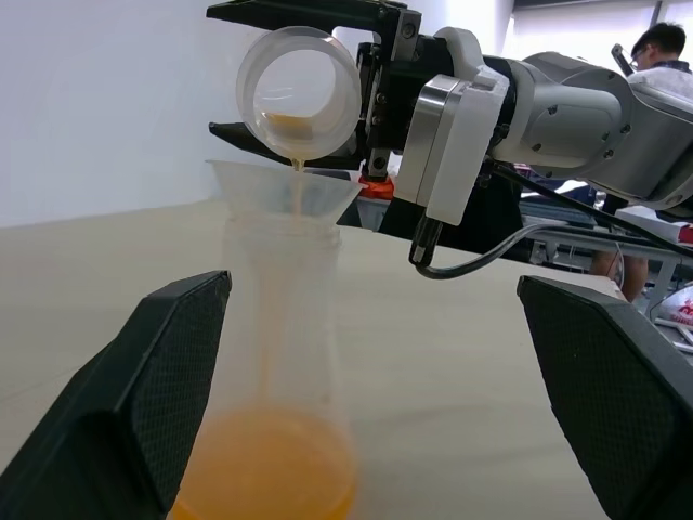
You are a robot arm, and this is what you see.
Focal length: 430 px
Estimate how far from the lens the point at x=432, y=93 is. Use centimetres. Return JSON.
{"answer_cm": 13.7}
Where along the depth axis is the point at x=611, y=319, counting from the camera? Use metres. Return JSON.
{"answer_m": 0.070}
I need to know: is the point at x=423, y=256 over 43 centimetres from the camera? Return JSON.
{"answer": false}
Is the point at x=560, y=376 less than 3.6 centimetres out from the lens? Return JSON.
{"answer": false}
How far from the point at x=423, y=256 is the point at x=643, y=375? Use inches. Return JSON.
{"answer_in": 5.0}
